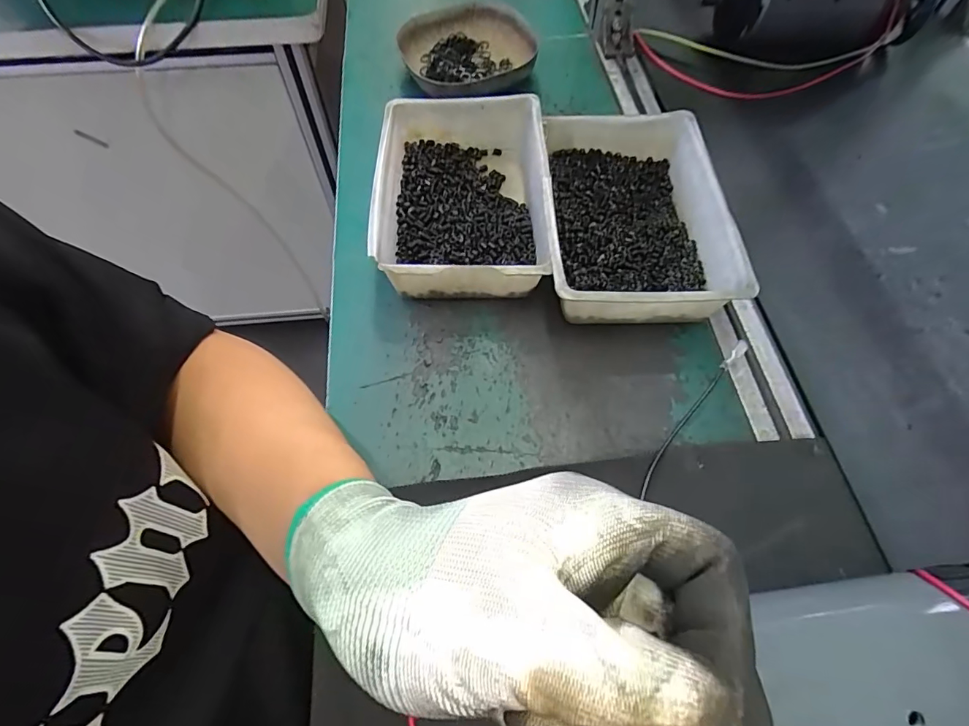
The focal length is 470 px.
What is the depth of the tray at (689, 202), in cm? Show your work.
Endpoints: (553, 279), (757, 279)
Actual size: about 16.8 cm
Size in pixels = 757 - 553 = 204 px
Depth = focal length * actual size / size in pixels = 470 * 16.8 / 204 = 38.7 cm
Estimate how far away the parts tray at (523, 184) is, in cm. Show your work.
Endpoints: (460, 98), (460, 297)
Actual size: about 17.1 cm
Size in pixels = 297 - 98 = 199 px
Depth = focal length * actual size / size in pixels = 470 * 17.1 / 199 = 40.4 cm
